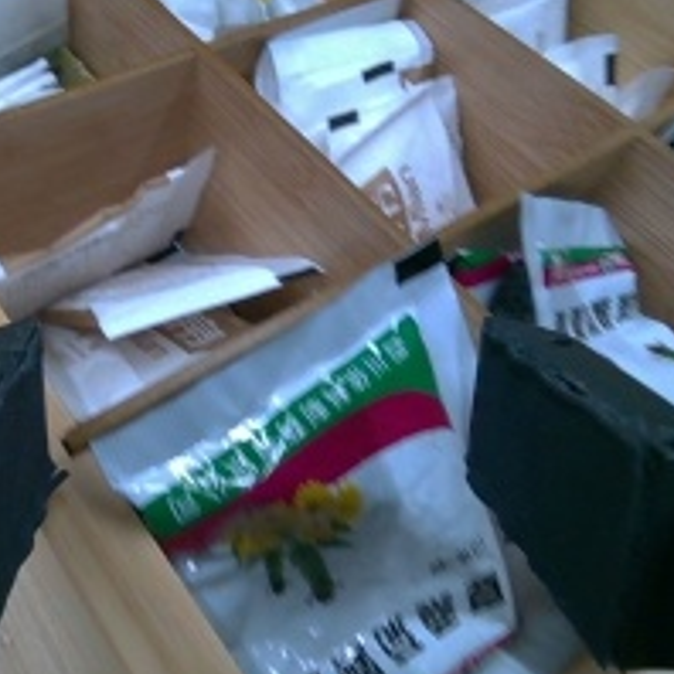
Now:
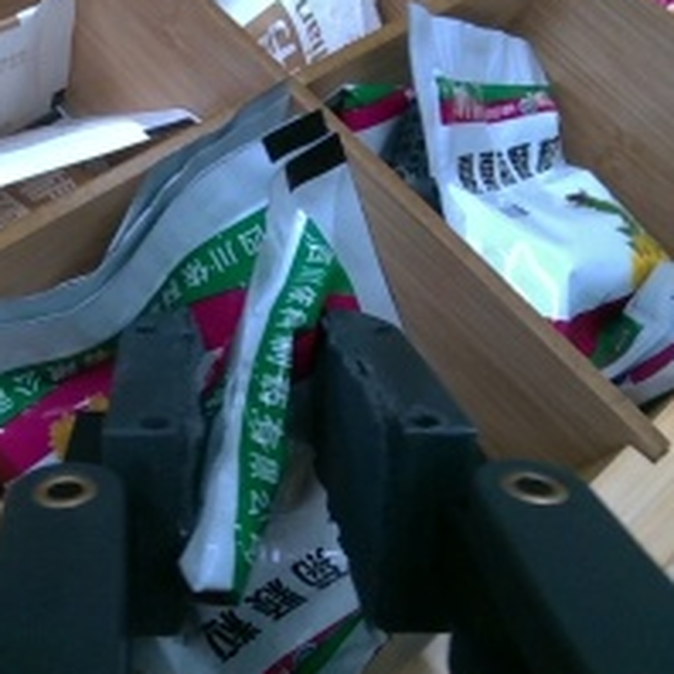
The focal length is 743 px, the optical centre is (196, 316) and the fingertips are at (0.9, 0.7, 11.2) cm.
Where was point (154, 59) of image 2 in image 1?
[282, 215]
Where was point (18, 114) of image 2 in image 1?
[148, 250]
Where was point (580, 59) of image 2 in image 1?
[652, 226]
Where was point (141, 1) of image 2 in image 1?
[277, 169]
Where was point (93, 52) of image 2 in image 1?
[220, 203]
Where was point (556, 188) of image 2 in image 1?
[637, 339]
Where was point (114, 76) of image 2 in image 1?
[238, 224]
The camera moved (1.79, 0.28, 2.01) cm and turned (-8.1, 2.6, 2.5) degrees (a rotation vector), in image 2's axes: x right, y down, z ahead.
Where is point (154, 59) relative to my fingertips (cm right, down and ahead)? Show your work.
Match in image 1: (282, 215)
Lens distortion: small
Corrected for the turn = (282, 215) rotated by (8.1, -2.6, -2.5) degrees = (243, 103)
Parallax in x = 243 − 154 = 89 px
Pixels from centre = 243 − 196 = 47 px
Depth = (focal length × move right − pixels from centre × move ahead) ÷ parallax = (743 × 1.79 − 47 × 2.01) ÷ 89 = (1329.97 − 94.47) ÷ 89 = 1235.5 ÷ 89 = 13.9 cm
Right of the camera = (x − centre x) × depth ÷ focal length = (154 − 196) × 13.9 ÷ 743 = -0.8 cm
Down from the camera = (y − centre y) × depth ÷ focal length = (59 − 316) × 13.9 ÷ 743 = -4.8 cm
Offset = (right, down, depth) − fingertips = (-0.8, -4.8, 13.9) − (0.9, 0.7, 11.2) = (-1.7, -5.5, 2.7) cm
Is that point where the fingertips would close? no
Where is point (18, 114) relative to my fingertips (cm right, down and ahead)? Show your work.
Match in image 1: (148, 250)
Lens distortion: small
Corrected for the turn = (148, 250) rotated by (8.1, -2.6, -2.5) degrees = (107, 145)
Parallax in x = 107 − 18 = 89 px
Pixels from centre = 107 − 196 = -89 px
Depth = (focal length × move right − pixels from centre × move ahead) ÷ parallax = (743 × 1.79 − (-89) × 2.01) ÷ 89 = (1329.97 − (-178.89)) ÷ 89 = 1508.86 ÷ 89 = 17.0 cm
Right of the camera = (x − centre x) × depth ÷ focal length = (18 − 196) × 17.0 ÷ 743 = -4.1 cm
Down from the camera = (y − centre y) × depth ÷ focal length = (114 − 316) × 17.0 ÷ 743 = -4.6 cm
Offset = (right, down, depth) − fingertips = (-4.1, -4.6, 17.0) − (0.9, 0.7, 11.2) = (-5.0, -5.3, 5.8) cm
Is that point where the fingertips would close? no
